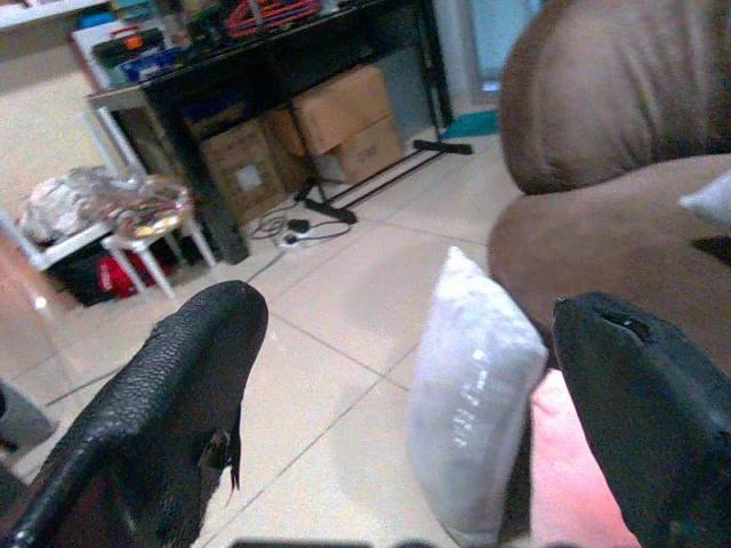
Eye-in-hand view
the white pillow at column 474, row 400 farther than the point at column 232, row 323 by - 51.3 cm
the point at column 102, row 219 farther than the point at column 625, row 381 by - 152.8 cm
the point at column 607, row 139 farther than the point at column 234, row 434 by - 67.0 cm
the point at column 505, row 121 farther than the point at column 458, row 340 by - 15.5 cm
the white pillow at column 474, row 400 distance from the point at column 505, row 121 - 45.9 cm
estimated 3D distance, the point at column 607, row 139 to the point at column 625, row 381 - 79.6 cm
